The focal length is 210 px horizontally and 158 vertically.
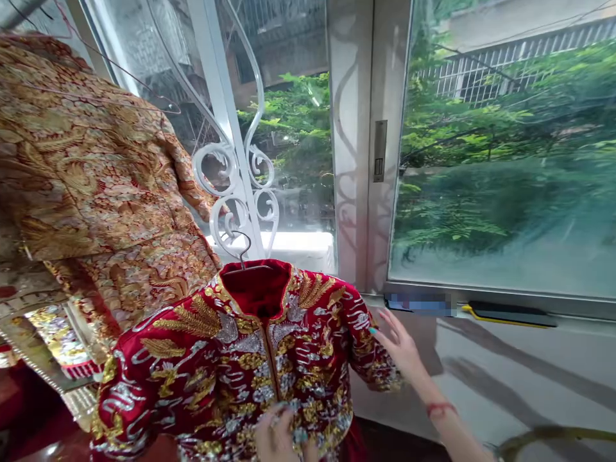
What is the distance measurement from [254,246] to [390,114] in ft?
1.62

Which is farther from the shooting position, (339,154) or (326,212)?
(326,212)

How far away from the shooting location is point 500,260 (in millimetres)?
655

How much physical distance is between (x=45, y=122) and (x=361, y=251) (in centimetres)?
78.6

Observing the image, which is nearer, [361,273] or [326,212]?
[326,212]

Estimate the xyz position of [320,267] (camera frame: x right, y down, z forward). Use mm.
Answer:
(53, 243, 1061)

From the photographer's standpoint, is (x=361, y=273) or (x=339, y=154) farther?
(x=361, y=273)

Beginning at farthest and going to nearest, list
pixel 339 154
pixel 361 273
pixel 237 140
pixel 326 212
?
pixel 361 273 > pixel 326 212 > pixel 339 154 > pixel 237 140

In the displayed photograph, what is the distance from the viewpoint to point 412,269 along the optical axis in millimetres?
707

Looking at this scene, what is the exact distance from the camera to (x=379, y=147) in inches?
20.93

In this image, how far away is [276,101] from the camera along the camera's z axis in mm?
2569

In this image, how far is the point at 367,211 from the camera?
0.61 meters

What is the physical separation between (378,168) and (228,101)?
402 mm

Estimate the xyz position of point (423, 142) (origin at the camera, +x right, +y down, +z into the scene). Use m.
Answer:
(1.161, -1.219, 2.306)

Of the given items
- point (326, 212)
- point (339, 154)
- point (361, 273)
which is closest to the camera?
point (339, 154)

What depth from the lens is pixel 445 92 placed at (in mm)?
4713

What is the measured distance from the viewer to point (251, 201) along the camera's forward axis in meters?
0.36

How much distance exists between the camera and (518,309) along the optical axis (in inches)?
28.66

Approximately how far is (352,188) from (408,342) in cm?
47.3

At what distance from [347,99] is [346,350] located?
74.9 centimetres

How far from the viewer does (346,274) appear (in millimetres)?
742

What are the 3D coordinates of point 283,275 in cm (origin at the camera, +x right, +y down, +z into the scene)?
(-5.0, 11.2, 38.8)

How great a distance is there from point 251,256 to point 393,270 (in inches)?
20.15
